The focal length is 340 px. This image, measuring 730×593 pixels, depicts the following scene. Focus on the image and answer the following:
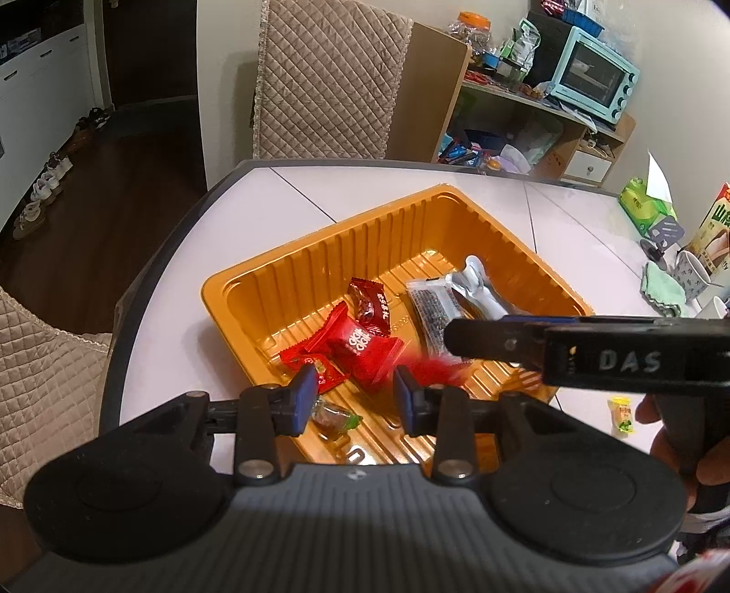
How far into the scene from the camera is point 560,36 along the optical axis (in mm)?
754

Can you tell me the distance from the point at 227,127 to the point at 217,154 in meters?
0.13

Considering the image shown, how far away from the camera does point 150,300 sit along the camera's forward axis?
10.75 inches

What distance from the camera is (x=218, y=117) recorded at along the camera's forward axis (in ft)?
3.54

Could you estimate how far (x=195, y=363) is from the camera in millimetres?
248

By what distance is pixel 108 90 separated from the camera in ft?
6.03

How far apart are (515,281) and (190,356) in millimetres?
306

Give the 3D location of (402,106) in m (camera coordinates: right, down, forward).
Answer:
(0.165, -0.662, 1.106)

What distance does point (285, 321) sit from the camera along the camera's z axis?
10.84 inches

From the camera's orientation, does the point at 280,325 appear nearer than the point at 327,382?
No

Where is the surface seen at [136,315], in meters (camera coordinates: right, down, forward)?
(-0.199, 0.024, 0.260)

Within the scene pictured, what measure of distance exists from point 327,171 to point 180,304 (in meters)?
0.26

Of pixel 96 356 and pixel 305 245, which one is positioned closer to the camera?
pixel 305 245

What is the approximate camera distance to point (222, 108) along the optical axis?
1.06m

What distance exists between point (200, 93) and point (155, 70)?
5.328 feet

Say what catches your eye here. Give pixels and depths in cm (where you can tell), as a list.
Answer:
- dark red packet (369, 303): 29.1 cm
- small green-tipped candy (335, 415): 21.7 cm
- green packet (645, 205)
- small yellow candy (622, 413): 26.1 cm
- silver pouch (479, 287): 31.4 cm
- black-speckled bar (431, 310): 28.8 cm

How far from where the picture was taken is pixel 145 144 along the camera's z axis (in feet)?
5.56

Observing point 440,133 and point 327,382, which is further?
point 440,133
